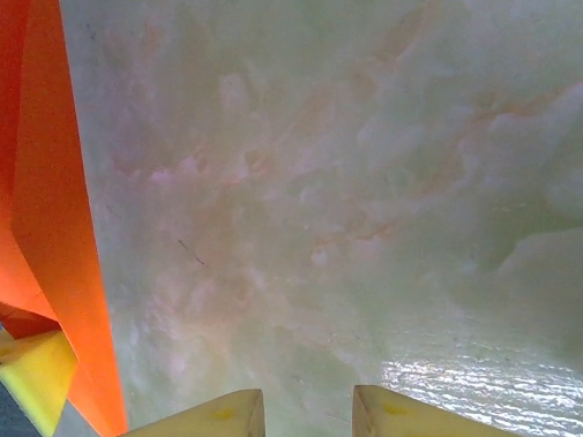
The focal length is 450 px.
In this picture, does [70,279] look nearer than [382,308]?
No

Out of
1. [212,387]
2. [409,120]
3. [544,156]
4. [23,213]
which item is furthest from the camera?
[212,387]

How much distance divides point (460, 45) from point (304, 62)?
0.048 metres

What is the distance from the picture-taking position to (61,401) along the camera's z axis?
0.169 metres

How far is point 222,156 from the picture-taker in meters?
0.169

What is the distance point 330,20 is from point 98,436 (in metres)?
0.301

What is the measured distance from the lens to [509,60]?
0.326 feet

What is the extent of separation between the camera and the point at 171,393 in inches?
8.73

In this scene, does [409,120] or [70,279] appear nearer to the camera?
[409,120]

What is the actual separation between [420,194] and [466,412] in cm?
6.0

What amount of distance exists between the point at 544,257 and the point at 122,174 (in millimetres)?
187

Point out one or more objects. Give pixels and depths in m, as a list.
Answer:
- plane [30, 187]: 0.156 m

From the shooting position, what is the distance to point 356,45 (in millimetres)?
125

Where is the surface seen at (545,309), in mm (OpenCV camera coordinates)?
(59, 21, 101)

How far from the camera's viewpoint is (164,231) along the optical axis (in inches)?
8.01

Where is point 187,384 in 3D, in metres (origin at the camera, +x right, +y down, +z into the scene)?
(-0.049, 0.079, 0.210)

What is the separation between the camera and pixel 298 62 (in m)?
0.139

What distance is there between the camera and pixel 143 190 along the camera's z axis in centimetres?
21.1
